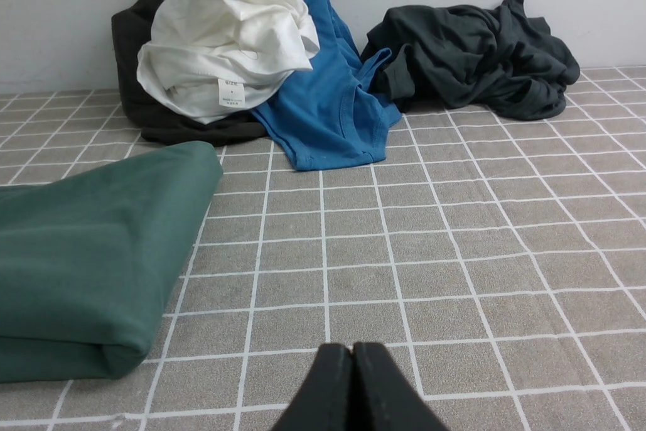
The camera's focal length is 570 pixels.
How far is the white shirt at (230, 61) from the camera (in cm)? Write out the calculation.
True size: about 17.6 cm
Edges: (139, 61), (309, 61)
Apparent size = 309 - 139 = 170 px
Depth = focal length * true size / apparent size = 570 * 17.6 / 170 = 59.0 cm
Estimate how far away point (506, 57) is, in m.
0.65
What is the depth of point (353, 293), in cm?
37.3
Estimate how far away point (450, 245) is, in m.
0.42
